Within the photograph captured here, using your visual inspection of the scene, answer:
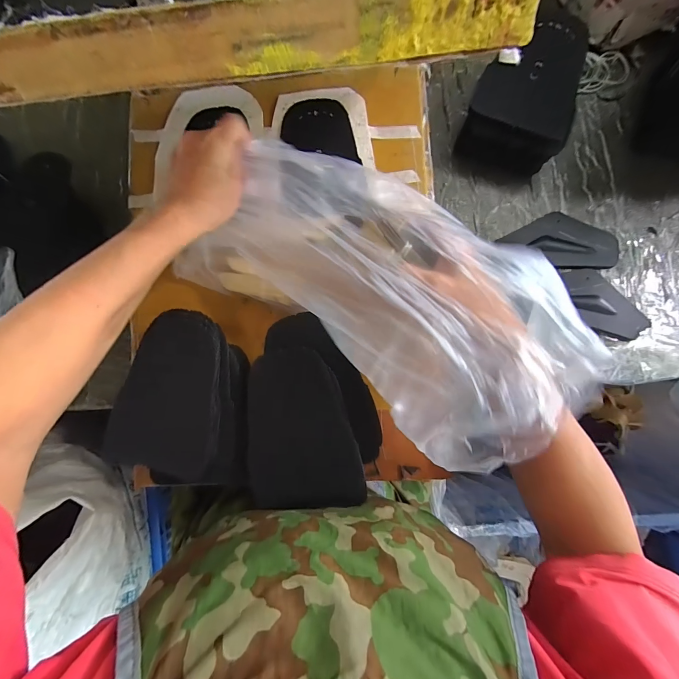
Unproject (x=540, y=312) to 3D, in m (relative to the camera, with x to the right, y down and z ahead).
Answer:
(0.138, -0.019, 0.219)

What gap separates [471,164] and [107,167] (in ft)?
1.665

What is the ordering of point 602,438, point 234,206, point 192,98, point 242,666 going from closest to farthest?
point 242,666, point 234,206, point 192,98, point 602,438

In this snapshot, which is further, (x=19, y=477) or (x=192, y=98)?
(x=192, y=98)

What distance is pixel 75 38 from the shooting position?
16.0 cm

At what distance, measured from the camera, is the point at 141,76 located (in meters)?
0.169

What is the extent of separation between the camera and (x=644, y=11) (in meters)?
0.362

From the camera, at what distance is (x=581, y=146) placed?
0.399 metres

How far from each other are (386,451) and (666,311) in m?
0.363

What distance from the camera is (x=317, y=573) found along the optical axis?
19.1cm

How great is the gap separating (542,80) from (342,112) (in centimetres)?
23.0

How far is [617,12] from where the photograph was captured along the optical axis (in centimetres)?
37.6

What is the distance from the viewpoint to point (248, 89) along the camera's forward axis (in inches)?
15.16

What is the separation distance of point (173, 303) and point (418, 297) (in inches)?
11.19

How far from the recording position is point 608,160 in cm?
39.3

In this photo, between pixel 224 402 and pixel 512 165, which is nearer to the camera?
pixel 224 402

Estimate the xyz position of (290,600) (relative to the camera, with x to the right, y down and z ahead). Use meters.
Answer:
(-0.027, 0.142, 0.174)

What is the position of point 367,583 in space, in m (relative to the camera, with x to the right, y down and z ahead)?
(0.017, 0.150, 0.196)

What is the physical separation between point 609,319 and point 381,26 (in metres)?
0.391

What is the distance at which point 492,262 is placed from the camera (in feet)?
0.797

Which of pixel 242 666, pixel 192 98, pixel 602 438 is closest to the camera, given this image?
pixel 242 666

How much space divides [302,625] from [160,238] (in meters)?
0.280

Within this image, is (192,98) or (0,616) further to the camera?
(192,98)
